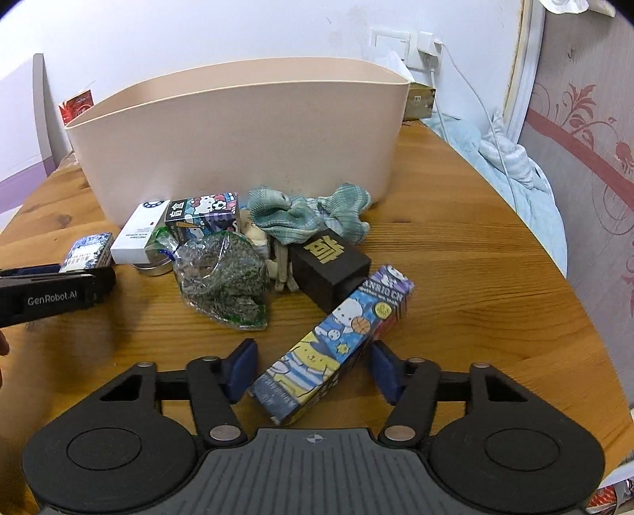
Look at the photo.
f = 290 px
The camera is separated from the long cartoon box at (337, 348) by 14.1 cm.
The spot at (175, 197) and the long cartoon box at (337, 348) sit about 17.3 cm from each other.
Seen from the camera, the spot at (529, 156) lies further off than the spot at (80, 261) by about 37.7 cm.
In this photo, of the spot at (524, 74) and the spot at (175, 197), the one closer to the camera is the spot at (175, 197).
